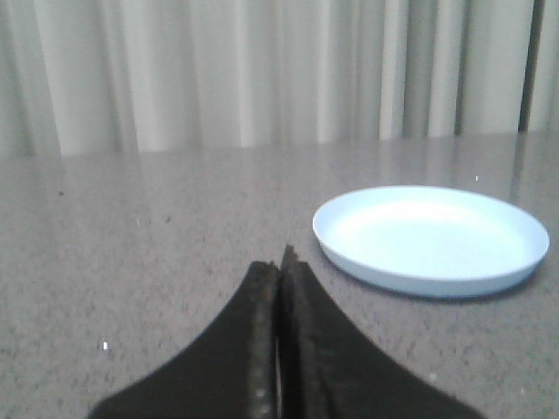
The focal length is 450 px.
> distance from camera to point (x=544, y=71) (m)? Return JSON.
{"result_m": 0.748}
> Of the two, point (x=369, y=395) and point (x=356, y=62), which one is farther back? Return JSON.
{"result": "point (x=356, y=62)"}
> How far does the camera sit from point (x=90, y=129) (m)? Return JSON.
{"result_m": 0.746}
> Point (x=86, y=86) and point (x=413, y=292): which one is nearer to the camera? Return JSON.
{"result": "point (x=413, y=292)"}
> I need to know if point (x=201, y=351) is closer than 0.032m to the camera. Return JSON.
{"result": false}
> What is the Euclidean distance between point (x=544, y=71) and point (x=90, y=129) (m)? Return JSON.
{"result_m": 0.767}
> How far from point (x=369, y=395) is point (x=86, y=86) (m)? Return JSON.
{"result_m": 0.768}
